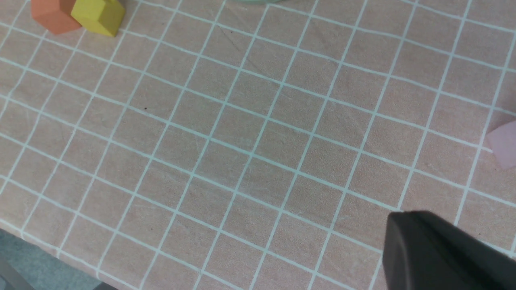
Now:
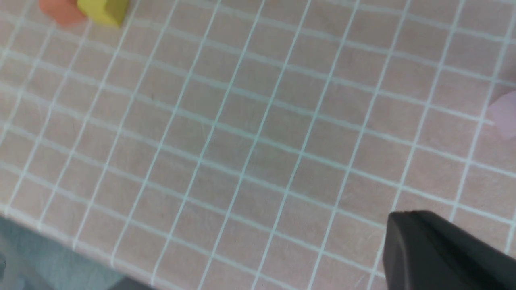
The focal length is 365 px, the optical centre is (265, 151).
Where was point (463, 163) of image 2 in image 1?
[462, 190]
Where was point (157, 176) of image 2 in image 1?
[147, 188]
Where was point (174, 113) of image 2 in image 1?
[167, 126]
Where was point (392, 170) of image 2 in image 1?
[389, 194]
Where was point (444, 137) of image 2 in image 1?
[442, 162]
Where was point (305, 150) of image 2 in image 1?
[301, 169]
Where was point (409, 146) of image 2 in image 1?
[407, 170]
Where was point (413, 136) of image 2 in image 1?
[411, 160]
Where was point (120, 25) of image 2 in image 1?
[114, 37]
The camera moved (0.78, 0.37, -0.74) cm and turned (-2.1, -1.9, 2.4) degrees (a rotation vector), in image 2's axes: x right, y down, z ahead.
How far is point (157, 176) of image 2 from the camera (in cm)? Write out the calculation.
Same point in image 1: (147, 188)
Lens distortion: small
Corrected for the turn = (147, 188) rotated by (2.1, 1.9, -2.4) degrees = (162, 179)
Parallax in x = 162 - 157 = 5 px, too small to triangulate
Estimated depth ≈ 38.3 cm
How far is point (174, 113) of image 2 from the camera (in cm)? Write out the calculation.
Same point in image 1: (167, 126)
Lens distortion: small
Corrected for the turn = (167, 126) rotated by (2.1, 1.9, -2.4) degrees = (178, 117)
Parallax in x = 178 - 174 = 4 px, too small to triangulate
Estimated depth ≈ 39.4 cm
